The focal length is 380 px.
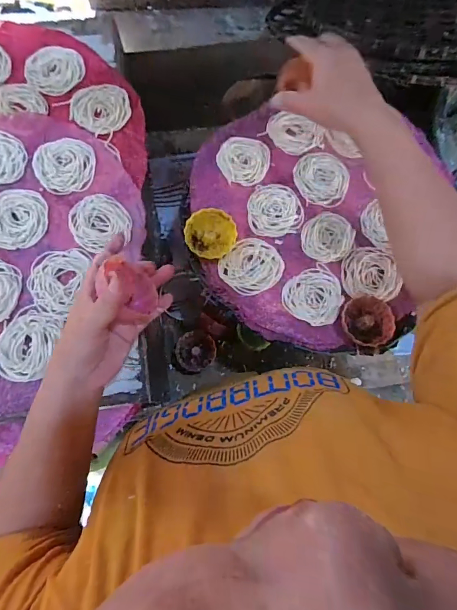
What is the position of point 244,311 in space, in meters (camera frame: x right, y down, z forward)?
(0.019, 0.007, 0.458)

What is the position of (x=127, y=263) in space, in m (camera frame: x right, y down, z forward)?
(-0.096, -0.039, 0.366)

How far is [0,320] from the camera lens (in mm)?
419

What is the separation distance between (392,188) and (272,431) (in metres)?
0.256

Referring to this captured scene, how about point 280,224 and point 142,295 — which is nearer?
point 142,295

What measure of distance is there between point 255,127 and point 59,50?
0.912ft

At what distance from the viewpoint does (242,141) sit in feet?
1.674

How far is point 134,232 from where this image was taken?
0.456m

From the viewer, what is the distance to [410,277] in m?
0.382

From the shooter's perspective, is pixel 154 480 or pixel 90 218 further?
pixel 90 218

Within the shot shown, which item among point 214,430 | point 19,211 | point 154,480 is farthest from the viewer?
point 19,211

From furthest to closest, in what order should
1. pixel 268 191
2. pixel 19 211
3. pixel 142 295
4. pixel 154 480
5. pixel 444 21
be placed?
pixel 444 21, pixel 268 191, pixel 19 211, pixel 142 295, pixel 154 480

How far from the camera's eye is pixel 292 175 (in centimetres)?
51.3

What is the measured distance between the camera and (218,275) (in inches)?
18.63

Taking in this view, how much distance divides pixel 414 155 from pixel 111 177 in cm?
33.3

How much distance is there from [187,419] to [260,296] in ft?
0.580

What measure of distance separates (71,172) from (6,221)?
94mm

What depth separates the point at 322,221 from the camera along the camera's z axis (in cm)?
49.5

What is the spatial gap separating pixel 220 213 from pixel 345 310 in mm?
189

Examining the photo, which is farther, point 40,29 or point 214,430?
point 40,29

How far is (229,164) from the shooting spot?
50.5 centimetres

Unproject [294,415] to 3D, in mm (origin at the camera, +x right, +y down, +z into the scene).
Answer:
(55, 92, 321)

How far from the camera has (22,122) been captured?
1.566ft
